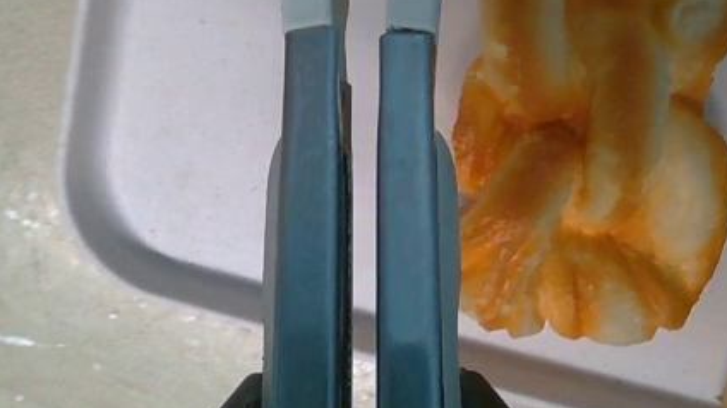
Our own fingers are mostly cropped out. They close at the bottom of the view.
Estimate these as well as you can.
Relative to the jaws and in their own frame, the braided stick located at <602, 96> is 2.1 inches right, 0.8 inches up and 2.9 inches forward.
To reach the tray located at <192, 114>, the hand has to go left.
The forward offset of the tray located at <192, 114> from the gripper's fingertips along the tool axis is 4.1 inches.
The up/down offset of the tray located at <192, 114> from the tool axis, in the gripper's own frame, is 0.1 inches up.
